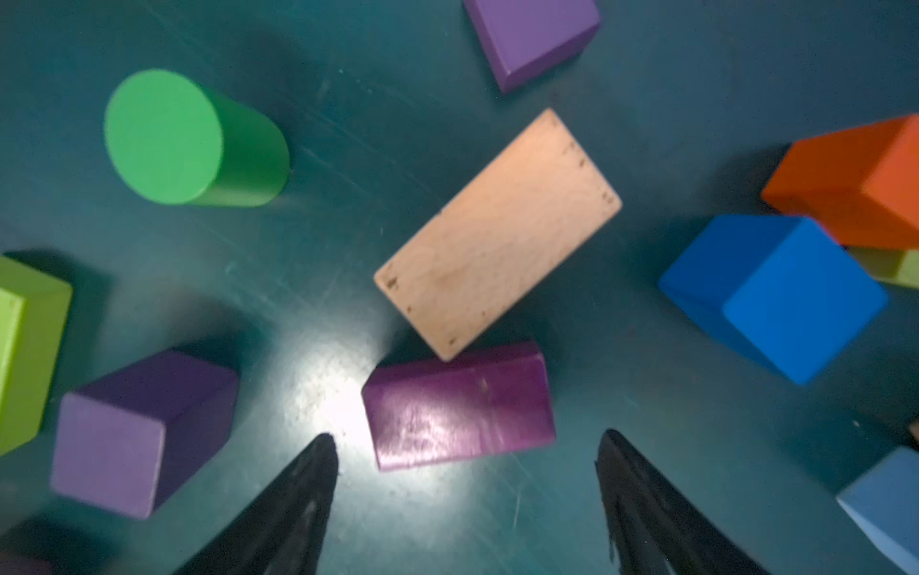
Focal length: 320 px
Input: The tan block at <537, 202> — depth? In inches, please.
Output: Its depth is about 3.0 in.
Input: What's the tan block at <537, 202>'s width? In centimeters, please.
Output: Roughly 2.8 cm.
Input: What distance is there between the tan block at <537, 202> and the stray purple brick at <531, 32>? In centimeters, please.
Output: About 4.5 cm.
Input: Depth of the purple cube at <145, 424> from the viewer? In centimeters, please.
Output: Somewhere near 8.7 cm.
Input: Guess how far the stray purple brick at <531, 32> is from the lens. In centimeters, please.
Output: Its depth is about 8.6 cm.
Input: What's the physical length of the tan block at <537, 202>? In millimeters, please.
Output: It's about 56 mm long.
